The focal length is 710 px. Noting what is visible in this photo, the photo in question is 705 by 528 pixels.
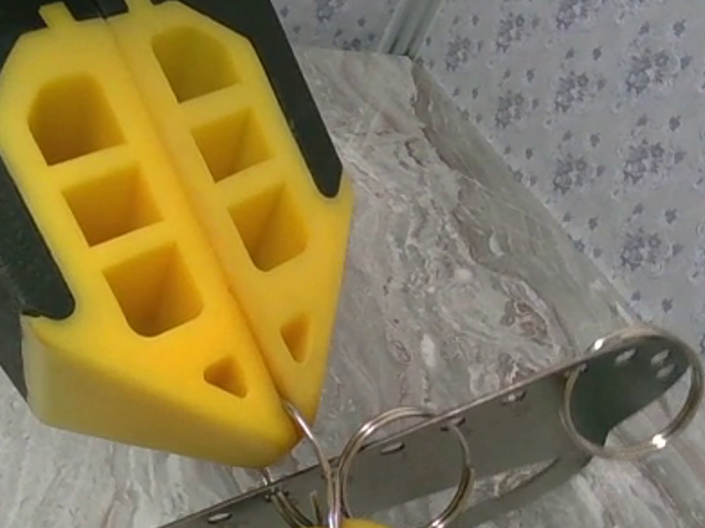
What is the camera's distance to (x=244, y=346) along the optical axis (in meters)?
0.09

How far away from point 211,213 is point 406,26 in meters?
0.91

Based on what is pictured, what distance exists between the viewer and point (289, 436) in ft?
0.31

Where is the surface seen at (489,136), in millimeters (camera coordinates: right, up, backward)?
(166, 155, -870)

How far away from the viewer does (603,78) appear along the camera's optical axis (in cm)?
74.2

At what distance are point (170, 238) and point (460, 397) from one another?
458 mm

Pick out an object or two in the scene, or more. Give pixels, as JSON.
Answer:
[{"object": "flat metal strip", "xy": [502, 435]}]

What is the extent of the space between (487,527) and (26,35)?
17.12 inches

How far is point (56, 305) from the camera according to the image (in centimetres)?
8.1

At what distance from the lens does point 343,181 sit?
0.11m

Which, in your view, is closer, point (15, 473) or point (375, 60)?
point (15, 473)

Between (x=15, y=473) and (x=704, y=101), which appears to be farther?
(x=704, y=101)

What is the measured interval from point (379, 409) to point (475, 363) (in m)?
0.11

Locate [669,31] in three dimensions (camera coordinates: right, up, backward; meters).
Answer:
(0.298, 0.219, -0.682)

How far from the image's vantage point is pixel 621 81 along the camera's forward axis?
726 millimetres

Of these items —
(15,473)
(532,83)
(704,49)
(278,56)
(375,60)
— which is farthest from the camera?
(375,60)

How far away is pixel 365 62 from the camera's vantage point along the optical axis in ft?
2.84

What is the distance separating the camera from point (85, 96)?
0.09 m
